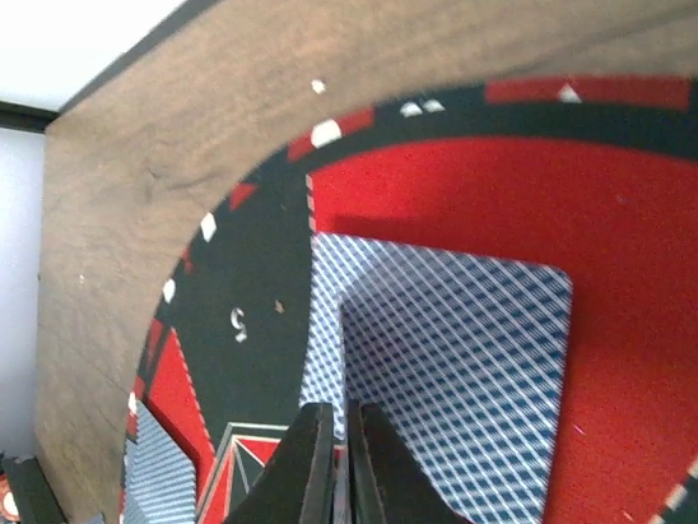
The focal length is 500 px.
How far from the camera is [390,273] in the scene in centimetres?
14.1

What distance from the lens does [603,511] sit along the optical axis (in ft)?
0.332

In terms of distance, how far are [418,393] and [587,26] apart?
0.094m

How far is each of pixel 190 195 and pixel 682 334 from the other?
22.8cm

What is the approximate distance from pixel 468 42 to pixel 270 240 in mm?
104

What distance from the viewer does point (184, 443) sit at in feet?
0.841

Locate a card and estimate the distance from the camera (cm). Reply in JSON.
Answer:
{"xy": [460, 378], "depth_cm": 12.2}

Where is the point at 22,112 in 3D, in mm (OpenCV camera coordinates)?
(-420, -192, 614)

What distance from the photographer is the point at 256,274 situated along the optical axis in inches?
8.04

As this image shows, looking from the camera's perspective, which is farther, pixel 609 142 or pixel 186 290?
pixel 186 290

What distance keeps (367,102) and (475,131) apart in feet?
0.148

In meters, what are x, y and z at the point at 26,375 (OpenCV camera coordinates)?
(-0.437, 0.154, 0.655)

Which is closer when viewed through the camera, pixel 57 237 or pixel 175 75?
pixel 175 75

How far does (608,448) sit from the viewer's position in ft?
0.329

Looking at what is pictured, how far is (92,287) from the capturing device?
408mm

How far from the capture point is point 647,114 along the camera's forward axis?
3.77 inches

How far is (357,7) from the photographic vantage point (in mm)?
163

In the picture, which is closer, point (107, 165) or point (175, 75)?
point (175, 75)
